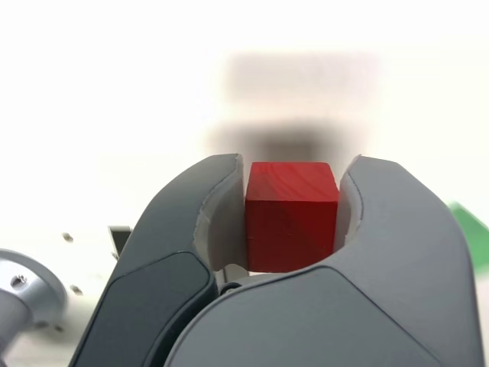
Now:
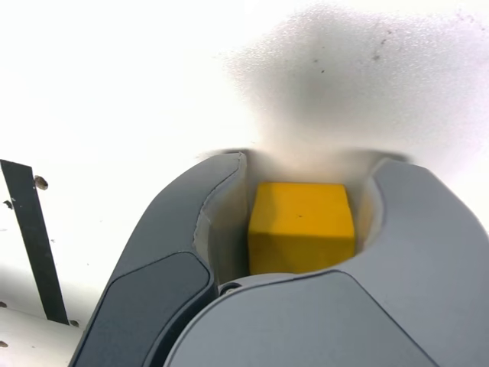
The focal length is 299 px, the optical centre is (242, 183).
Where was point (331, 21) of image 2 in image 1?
[303, 115]
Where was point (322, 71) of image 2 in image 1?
[304, 139]
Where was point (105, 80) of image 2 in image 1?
[180, 168]
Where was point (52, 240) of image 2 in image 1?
hidden
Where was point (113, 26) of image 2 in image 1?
[183, 139]
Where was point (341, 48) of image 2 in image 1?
[311, 127]
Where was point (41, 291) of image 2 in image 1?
hidden
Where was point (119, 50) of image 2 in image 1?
[187, 150]
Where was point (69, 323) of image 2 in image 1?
hidden
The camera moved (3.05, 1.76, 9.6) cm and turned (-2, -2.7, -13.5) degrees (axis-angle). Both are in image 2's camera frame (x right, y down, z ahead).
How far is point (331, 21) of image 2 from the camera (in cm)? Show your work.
Same point in image 1: (303, 115)
Lens distortion: small
Corrected for the turn = (303, 115) rotated by (2, 2.7, 13.5) degrees = (334, 121)
Parallax in y = 121 − 21 = 100 px
Pixels from centre = 121 − 183 = -62 px
Depth = (focal length × move down − pixels from centre × move ahead) / parallax = (299 × 1.76 − (-62) × 9.6) / 100 = (526.24 − (-595.2)) / 100 = 1121.44 / 100 = 11.2 cm
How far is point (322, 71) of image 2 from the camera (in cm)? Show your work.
Same point in image 1: (304, 139)
Lens distortion: small
Corrected for the turn = (304, 139) rotated by (2, 2.7, 13.5) degrees = (329, 145)
Parallax in y = 145 − 71 = 74 px
Pixels from centre = 145 − 183 = -38 px
Depth = (focal length × move down − pixels from centre × move ahead) / parallax = (299 × 1.76 − (-38) × 9.6) / 74 = (526.24 − (-364.8)) / 74 = 891.04 / 74 = 12.0 cm
